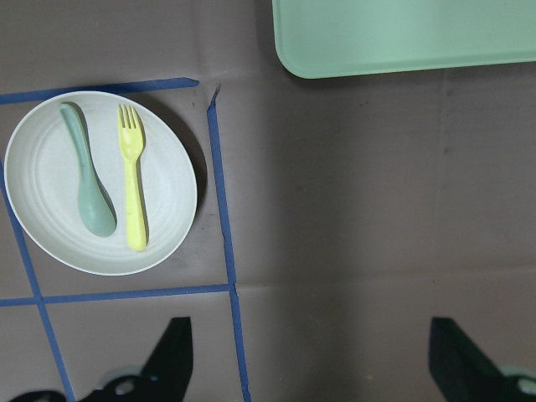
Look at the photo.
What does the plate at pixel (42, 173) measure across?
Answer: 203 mm
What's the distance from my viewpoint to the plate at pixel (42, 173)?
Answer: 432 mm
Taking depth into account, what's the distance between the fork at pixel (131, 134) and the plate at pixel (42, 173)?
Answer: 119 mm
